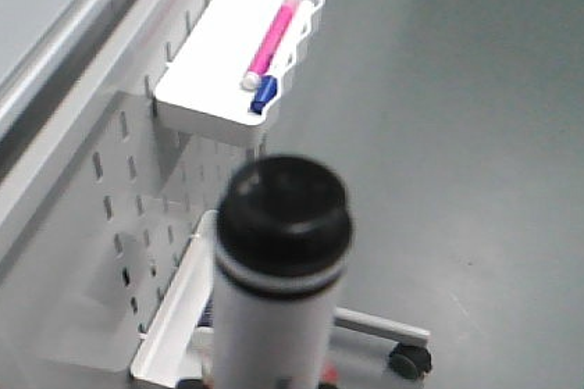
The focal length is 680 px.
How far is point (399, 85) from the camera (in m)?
1.553
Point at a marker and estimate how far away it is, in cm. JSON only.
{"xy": [273, 323], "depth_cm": 7.5}
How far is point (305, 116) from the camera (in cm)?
149.4
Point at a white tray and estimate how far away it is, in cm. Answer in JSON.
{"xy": [238, 49], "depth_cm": 56.3}
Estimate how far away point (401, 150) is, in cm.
142.8
